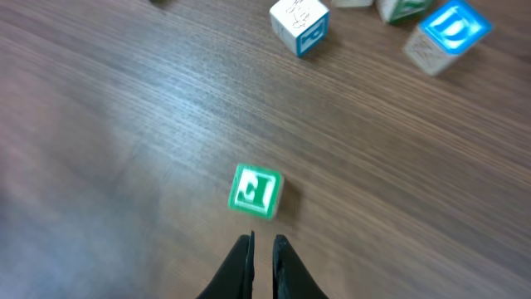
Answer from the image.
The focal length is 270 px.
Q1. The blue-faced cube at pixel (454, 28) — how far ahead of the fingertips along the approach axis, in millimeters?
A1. 114

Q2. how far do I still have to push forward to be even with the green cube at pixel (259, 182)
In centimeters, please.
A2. 7.6

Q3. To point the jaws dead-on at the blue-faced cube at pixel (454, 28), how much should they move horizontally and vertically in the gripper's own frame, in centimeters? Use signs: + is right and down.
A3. [12.0, -7.0]

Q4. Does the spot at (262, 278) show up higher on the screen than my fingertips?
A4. no

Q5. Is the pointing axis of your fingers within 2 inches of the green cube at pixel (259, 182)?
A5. yes

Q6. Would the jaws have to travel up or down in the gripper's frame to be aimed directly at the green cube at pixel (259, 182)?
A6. down

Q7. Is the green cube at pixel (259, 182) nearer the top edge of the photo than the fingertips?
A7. yes

